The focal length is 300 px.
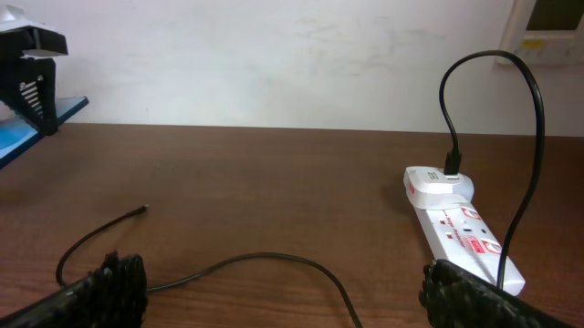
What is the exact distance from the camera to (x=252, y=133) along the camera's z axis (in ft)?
1.998

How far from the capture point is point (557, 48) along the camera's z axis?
1.702 ft

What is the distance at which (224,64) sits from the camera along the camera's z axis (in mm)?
578

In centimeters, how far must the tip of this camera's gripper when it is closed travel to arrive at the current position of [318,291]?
21.1

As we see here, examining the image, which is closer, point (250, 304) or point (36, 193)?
point (250, 304)

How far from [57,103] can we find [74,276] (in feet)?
0.767

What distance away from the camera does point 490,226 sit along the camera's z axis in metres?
0.363

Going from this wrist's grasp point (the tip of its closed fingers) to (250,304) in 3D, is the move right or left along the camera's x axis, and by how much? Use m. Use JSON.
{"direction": "left", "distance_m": 0.036}

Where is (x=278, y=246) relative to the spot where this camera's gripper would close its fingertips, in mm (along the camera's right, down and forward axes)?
(-12, 60, 240)

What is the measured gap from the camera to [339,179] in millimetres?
455

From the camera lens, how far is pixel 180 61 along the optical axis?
581 millimetres

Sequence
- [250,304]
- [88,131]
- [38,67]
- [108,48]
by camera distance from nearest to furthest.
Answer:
[250,304] → [38,67] → [108,48] → [88,131]

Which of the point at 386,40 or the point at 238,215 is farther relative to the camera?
the point at 386,40

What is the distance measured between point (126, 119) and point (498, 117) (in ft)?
2.580

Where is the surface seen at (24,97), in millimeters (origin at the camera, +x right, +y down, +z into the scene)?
(-260, -65, 287)

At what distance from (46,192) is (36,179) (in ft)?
0.185

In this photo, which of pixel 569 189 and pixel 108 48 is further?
pixel 108 48

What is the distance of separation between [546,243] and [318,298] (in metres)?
0.276

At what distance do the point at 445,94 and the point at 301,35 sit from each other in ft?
0.997

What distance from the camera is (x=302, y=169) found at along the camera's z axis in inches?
19.01

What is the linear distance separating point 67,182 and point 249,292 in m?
0.359

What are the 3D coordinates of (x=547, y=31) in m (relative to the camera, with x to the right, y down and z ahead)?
(0.446, -0.227, 0.507)

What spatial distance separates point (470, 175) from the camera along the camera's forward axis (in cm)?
46.8

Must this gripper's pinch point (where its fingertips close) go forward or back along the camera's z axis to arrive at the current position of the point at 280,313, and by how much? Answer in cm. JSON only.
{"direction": "forward", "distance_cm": 16.9}

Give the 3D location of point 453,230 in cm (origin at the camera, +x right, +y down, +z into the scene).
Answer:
(17.9, 7.3, 32.1)

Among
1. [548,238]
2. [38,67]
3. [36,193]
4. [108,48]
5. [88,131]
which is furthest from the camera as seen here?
[88,131]

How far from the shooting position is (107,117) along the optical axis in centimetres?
65.2
